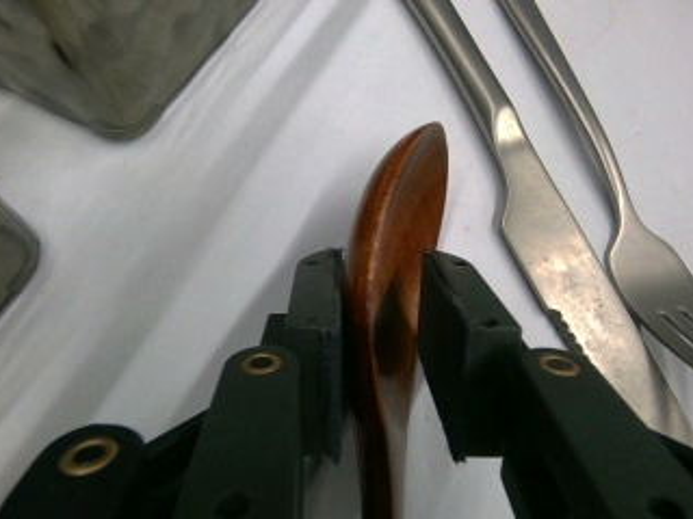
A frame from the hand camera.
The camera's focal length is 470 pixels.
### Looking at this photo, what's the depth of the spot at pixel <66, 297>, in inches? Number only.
4.3

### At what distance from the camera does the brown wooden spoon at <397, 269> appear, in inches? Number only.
3.4

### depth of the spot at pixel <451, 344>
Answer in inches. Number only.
2.9

